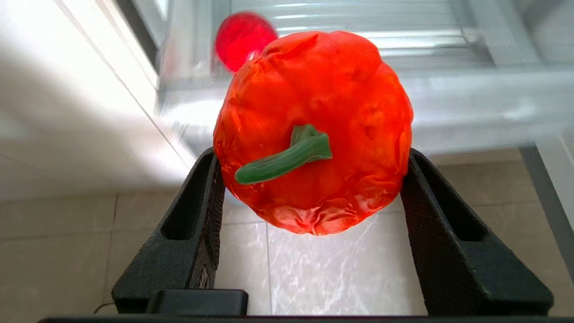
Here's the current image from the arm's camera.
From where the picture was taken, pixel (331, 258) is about 110 cm away.
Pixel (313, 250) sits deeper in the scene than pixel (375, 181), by 102 cm.
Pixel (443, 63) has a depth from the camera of 44 cm.
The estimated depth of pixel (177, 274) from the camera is 6 cm.
